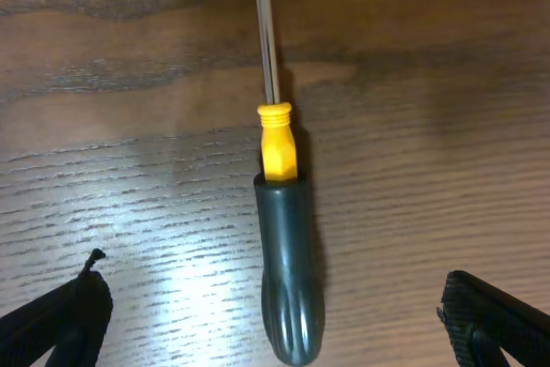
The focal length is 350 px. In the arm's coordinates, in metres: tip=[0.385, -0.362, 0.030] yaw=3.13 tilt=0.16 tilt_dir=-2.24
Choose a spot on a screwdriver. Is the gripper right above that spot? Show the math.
Screwdriver: at (291, 281)
Where the gripper would land: (266, 256)
Error right in the image ≈ 0.009 m
Error up in the image ≈ -0.009 m
Image right, in the arm's axes = (cos(yaw), sin(yaw)) = (cos(3.13), sin(3.13)) = (-1.000, 0.012)
Image up, in the arm's axes = (-sin(yaw), cos(yaw)) = (-0.012, -1.000)
Move = error right * image right + error up * image up = 0.009 * (-1.000, 0.012) + (-0.009) * (-0.012, -1.000) = (-0.009, 0.009) m
Target = tip + move = (0.385, -0.362) + (-0.009, 0.009) = (0.376, -0.353) m
Distance to move = sqrt((-0.009)^2 + 0.009^2) = 0.013 m
Lined up (within 0.02 m)? 0.013 < 0.02, so yes
